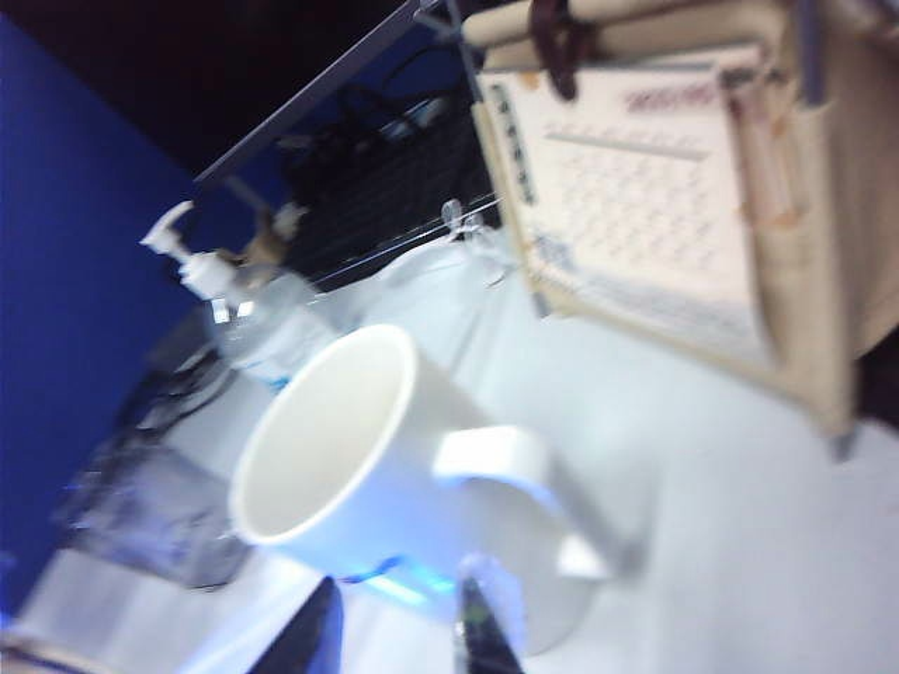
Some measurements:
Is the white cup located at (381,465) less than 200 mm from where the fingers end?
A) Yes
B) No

A

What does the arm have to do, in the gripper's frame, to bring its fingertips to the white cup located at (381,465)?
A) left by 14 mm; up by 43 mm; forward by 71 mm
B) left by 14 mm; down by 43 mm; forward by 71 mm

B

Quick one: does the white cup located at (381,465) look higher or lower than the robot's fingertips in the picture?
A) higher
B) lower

A

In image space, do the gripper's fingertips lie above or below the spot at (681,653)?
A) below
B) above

B

